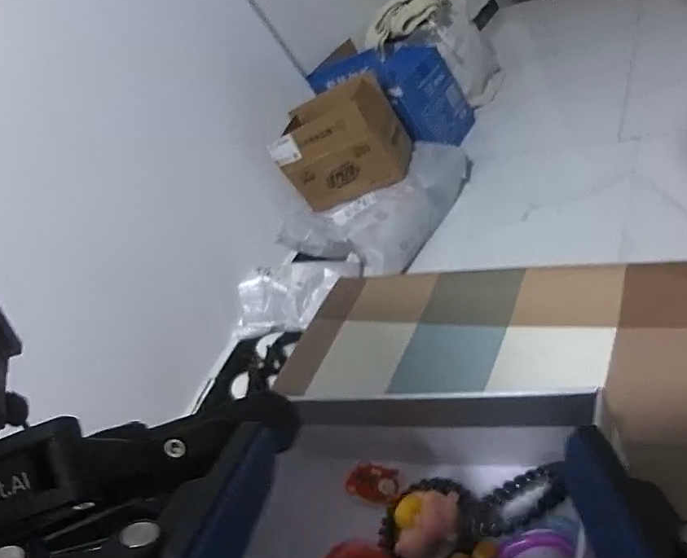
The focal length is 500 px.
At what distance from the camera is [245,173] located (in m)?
1.182

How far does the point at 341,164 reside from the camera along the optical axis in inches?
43.96

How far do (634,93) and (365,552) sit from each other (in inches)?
49.90

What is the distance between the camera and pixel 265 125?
121.9 centimetres

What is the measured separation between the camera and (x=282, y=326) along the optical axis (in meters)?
1.112

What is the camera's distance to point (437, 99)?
4.134 ft

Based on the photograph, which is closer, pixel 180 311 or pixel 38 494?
pixel 38 494

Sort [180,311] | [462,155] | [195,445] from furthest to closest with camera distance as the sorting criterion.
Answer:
[462,155]
[180,311]
[195,445]

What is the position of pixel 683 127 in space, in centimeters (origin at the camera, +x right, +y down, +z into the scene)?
(72.5, -34.5, 88.0)

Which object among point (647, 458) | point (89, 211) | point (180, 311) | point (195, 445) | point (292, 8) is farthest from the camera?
point (292, 8)

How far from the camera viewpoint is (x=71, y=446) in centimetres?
9.2

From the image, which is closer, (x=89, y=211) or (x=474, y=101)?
(x=89, y=211)

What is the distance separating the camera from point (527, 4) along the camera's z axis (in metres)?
1.996

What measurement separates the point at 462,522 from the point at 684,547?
0.149m

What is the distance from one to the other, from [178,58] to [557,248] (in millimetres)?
925

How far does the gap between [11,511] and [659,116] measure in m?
1.243

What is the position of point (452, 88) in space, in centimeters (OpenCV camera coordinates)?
(28.9, -53.3, 130.7)

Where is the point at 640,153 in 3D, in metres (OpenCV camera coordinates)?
(0.617, -0.276, 0.909)

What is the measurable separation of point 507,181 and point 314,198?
0.456 metres

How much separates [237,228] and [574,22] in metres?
1.444

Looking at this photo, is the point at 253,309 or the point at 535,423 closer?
the point at 535,423

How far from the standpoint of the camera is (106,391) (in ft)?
3.086

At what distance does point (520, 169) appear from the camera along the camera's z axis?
1107mm
